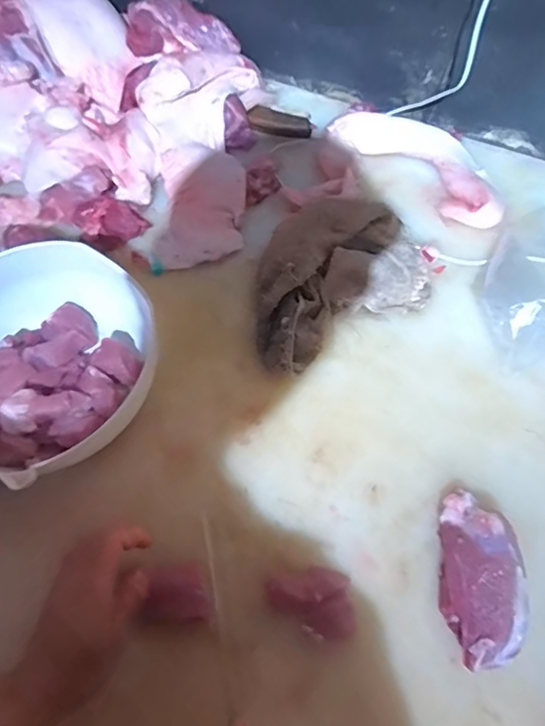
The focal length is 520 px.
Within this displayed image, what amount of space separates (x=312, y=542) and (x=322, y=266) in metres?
0.295

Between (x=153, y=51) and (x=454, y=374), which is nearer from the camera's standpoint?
(x=454, y=374)

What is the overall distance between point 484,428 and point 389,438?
0.106 meters

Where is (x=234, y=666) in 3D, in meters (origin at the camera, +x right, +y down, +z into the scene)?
(-0.034, 0.270, 0.460)

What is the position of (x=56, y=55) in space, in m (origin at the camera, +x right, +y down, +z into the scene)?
(-0.264, -0.376, 0.633)

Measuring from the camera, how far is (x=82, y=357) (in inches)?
21.56

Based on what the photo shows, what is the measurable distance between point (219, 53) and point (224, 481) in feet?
1.761

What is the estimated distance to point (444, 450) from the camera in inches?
21.54

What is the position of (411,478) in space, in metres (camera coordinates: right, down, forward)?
(0.143, 0.119, 0.533)

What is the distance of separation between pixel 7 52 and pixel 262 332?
1.539ft

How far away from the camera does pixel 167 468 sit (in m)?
0.532

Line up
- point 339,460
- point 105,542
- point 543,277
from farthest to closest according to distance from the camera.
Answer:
point 543,277 → point 339,460 → point 105,542

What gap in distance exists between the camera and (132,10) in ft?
2.117

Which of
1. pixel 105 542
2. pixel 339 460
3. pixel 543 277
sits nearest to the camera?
pixel 105 542

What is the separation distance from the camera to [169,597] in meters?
0.452

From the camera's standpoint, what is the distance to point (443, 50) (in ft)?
2.035

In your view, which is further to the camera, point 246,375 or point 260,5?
point 260,5

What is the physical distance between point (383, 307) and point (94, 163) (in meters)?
0.378

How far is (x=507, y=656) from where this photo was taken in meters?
0.442

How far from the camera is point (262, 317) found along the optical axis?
567 millimetres

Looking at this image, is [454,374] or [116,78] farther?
[116,78]

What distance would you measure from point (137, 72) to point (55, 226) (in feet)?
0.734

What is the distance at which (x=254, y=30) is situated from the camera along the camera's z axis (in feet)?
2.210
